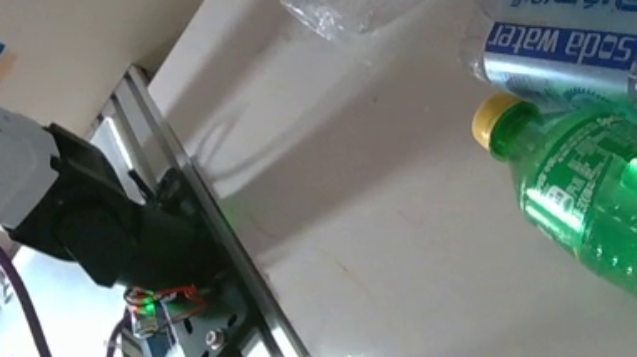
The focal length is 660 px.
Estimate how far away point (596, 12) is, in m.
0.29
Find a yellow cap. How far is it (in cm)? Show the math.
Location: (501, 102)
Edges: (475, 140), (507, 93)
Size in pixels = √((507 - 475)² + (140 - 93)²) = 57 px
True size ≈ 2.8 cm
Depth = focal length × true size / size in pixels = 660 × 2.8 / 57 = 32.4 cm
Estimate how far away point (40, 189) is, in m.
0.41
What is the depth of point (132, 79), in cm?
73.7
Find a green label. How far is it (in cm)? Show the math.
Location: (567, 177)
Edges: (540, 227), (626, 120)
Size in pixels = √((626 - 540)² + (227 - 120)²) = 137 px
True size ≈ 5.6 cm
Depth = focal length × true size / size in pixels = 660 × 5.6 / 137 = 27.0 cm
